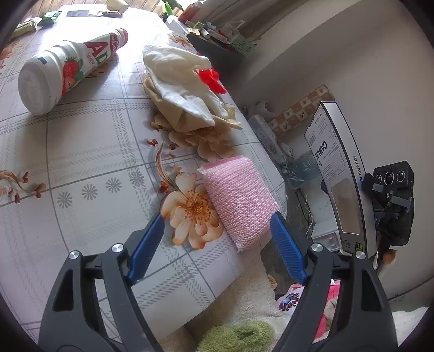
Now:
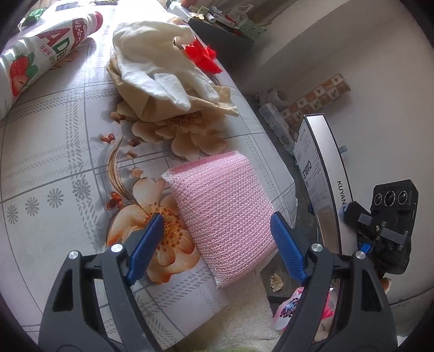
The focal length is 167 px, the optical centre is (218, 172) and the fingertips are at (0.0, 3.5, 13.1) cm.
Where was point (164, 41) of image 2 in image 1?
[187, 68]
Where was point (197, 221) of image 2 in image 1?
[223, 201]
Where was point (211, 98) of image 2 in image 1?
[223, 116]
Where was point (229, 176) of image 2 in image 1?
[242, 171]
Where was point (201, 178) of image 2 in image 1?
[225, 171]
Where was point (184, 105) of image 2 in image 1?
[212, 121]
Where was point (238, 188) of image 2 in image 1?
[248, 179]
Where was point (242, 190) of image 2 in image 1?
[250, 181]
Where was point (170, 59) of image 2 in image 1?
[193, 83]
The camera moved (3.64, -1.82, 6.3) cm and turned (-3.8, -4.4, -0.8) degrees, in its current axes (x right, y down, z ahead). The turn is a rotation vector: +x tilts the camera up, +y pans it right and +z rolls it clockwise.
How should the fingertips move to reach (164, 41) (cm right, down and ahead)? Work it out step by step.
Same point in image 1: (187, 68)
Lens distortion: too large to triangulate
Estimated depth ≈ 13.9 cm
Right of the camera ≈ -6.1 cm
Down from the camera ≈ -14.9 cm
From the fingertips = (right, down, depth) − fingertips = (-6.1, -14.9, 13.9) − (0.0, 3.5, 13.1) = (-6.1, -18.4, 0.8) cm
Between the fingers? no
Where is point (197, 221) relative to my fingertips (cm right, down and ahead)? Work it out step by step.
Same point in image 1: (223, 201)
Lens distortion: small
Without the rotation = (223, 201) rotated by (3.8, 4.4, 0.8) degrees = (235, 190)
Shift in x = 235 − 197 = 38 px
Pixels from centre = 235 − 218 = 17 px
Depth = (focal length × move right − pixels from centre × move ahead) / shift = (167 × 3.64 − 17 × 6.3) / 38 = (607.88 − 107.1) / 38 = 500.78 / 38 = 13.2 cm
Right of the camera = (x − centre x) × depth / focal length = (197 − 218) × 13.2 / 167 = -1.7 cm
Down from the camera = (y − centre y) × depth / focal length = (221 − 172) × 13.2 / 167 = 3.9 cm
From the fingertips = (right, down, depth) − fingertips = (-1.7, 3.9, 13.2) − (0.0, 3.5, 13.1) = (-1.7, 0.4, 0.1) cm
Between the fingers? yes
